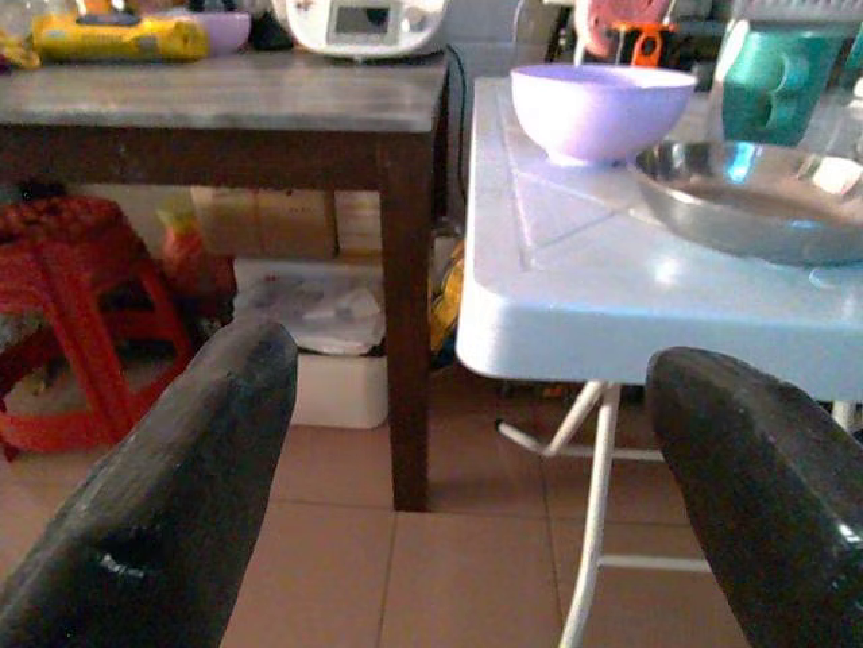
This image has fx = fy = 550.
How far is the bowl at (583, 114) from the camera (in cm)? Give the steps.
Real size ≈ 12.0 cm
Endpoints: (517, 114), (681, 114)
Size in pixels = 681 − 517 = 164 px
Distance from the camera = focal length × real size ÷ size in pixels = 550 × 12.0 ÷ 164 = 40.2 cm
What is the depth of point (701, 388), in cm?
8.5
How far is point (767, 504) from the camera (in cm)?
6.7
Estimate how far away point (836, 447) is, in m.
0.065
